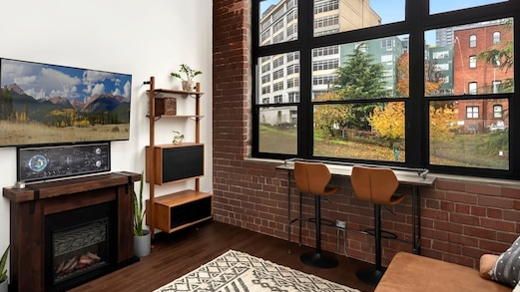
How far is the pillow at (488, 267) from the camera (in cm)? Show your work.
Edge pixels: (491, 253), (482, 277)
Physical span ≈ 17.4 cm
Span in the image = sqrt((491 - 482)^2 + (277 - 253)^2) = 26 px
Focal length ≈ 310 px
Distance from the camera = focal length * physical span / span in the image = 310 * 17.4 / 26 = 207.5 cm
